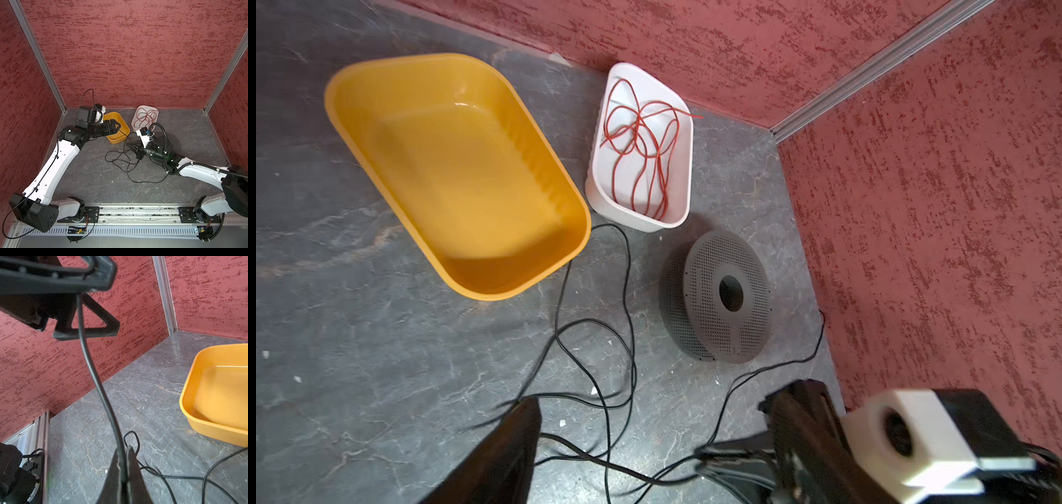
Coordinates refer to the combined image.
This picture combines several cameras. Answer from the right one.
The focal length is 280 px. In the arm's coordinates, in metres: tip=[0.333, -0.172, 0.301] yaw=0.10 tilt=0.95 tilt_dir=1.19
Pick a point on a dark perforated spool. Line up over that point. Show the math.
Dark perforated spool: pixel (719, 296)
Where the gripper would land: (515, 374)
Error right in the picture: about 0.261 m
Error up in the picture: about 0.098 m
Picture right, in the arm's axes = (cos(yaw), sin(yaw)) = (cos(0.10), sin(0.10)) = (0.995, 0.100)
Picture up, in the arm's axes = (-sin(yaw), cos(yaw)) = (-0.100, 0.995)
Move = error right * picture right + error up * picture up = 0.261 * (0.995, 0.100) + 0.098 * (-0.100, 0.995) = (0.250, 0.124) m
Target = tip + move = (0.333, -0.172) + (0.250, 0.124) = (0.583, -0.048) m
Length of the move = sqrt(0.250^2 + 0.124^2) = 0.279 m
Lined up already (within 0.02 m)? 0.279 >= 0.02, so no
